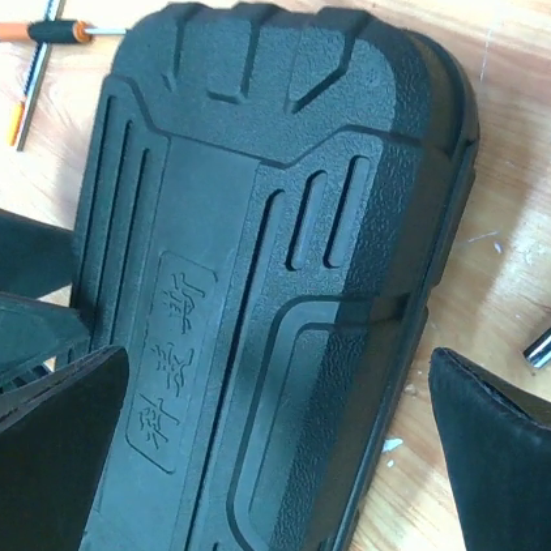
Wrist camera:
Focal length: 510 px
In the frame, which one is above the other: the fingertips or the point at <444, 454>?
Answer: In the frame, the fingertips are above the point at <444, 454>.
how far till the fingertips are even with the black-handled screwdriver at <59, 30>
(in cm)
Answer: Looks like 22.7 cm.
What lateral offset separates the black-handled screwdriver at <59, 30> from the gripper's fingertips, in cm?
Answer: Estimate: 13.4 cm left.
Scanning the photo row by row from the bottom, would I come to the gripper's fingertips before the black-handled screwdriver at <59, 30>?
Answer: Yes.
